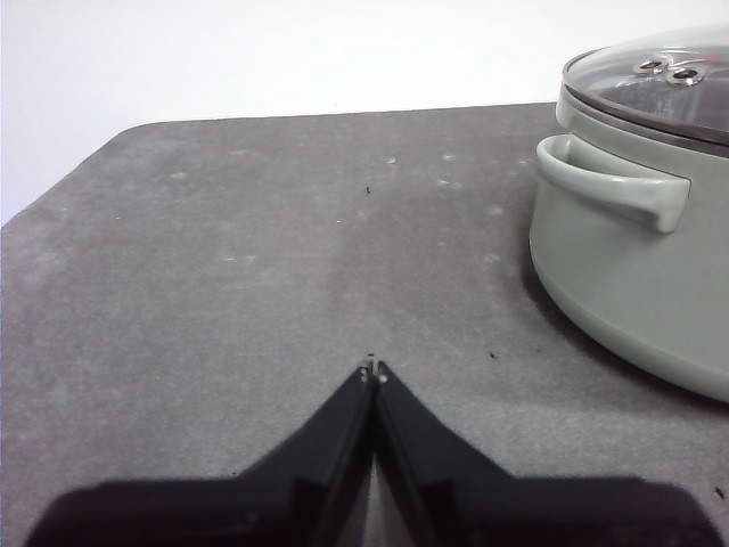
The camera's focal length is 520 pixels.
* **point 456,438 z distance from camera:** 91 mm
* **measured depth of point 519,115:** 698 mm
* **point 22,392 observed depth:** 305 mm
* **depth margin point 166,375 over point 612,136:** 67 mm
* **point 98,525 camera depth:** 52 mm
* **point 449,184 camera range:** 527 mm
